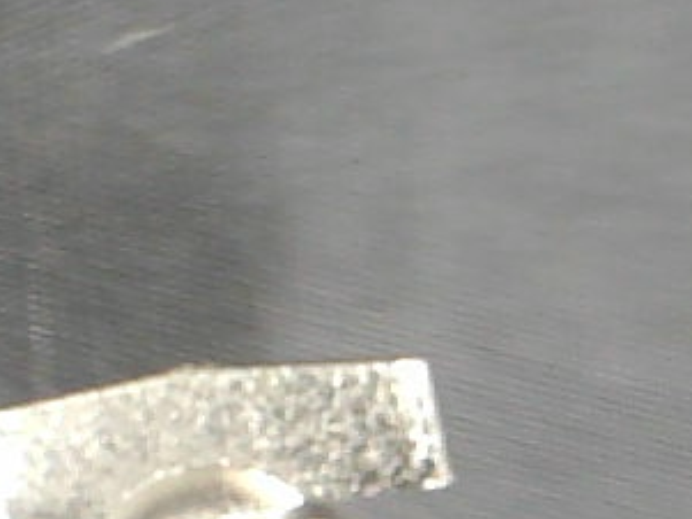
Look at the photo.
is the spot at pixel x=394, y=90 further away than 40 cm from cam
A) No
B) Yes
A
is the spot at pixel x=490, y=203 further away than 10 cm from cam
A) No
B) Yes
B
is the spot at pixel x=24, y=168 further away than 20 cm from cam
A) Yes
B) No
B
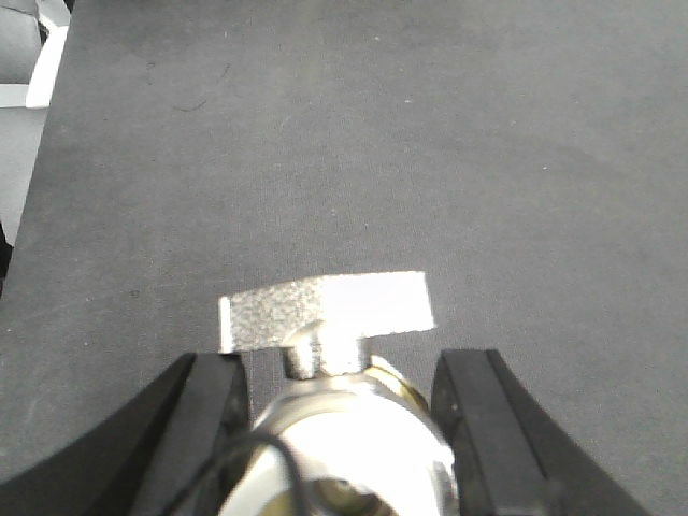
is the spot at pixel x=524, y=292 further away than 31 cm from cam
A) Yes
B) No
A
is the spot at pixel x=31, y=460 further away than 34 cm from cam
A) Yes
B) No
A
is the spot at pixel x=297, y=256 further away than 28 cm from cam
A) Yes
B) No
A
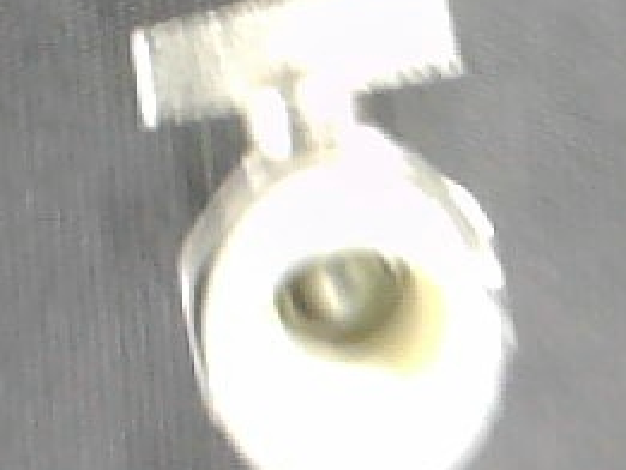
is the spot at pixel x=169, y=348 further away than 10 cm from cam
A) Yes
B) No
A
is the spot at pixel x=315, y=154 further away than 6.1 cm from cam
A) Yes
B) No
A
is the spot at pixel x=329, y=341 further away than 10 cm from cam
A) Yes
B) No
A
